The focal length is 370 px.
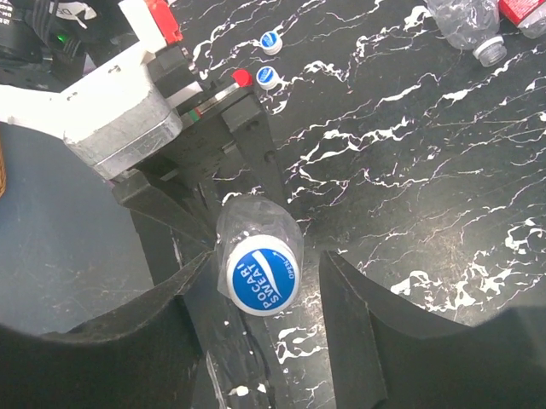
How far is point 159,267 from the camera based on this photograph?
560 millimetres

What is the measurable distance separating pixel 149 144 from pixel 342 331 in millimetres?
107

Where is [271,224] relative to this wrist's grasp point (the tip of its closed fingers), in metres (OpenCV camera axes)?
(0.001, -0.011, 0.031)

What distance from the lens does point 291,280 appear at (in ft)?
0.47

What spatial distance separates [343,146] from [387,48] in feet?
0.48

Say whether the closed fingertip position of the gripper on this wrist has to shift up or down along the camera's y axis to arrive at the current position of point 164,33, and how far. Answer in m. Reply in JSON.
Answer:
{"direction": "up", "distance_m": 0.086}

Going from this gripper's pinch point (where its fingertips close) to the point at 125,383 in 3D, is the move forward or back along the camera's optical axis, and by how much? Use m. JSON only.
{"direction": "back", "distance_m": 0.094}

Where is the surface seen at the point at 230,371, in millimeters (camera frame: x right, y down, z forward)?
(-58, 228, 502)

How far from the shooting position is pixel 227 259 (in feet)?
0.48

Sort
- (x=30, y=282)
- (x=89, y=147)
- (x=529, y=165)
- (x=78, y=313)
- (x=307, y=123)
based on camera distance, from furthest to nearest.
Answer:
(x=30, y=282) → (x=78, y=313) → (x=307, y=123) → (x=529, y=165) → (x=89, y=147)

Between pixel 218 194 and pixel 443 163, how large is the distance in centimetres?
30.7

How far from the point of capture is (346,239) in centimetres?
47.8

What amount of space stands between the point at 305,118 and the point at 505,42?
0.26 meters

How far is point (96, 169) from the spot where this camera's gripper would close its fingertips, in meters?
0.08

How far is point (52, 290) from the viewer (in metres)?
0.62

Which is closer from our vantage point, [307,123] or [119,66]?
[119,66]

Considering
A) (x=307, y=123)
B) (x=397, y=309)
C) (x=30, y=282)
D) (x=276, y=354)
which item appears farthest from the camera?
(x=30, y=282)

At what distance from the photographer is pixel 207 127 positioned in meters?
0.21

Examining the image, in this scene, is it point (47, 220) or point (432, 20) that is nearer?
point (432, 20)

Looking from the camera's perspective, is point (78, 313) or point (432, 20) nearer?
point (432, 20)

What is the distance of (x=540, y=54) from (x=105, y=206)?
650mm

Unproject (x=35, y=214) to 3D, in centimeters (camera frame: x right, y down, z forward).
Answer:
(-43.1, 1.8, 66.4)

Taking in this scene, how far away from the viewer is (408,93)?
0.48 metres

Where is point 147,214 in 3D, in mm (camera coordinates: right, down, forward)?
(-75, 6, 219)

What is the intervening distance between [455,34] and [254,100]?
0.37 m

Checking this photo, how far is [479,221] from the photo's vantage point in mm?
432

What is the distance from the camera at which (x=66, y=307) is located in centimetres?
60.8
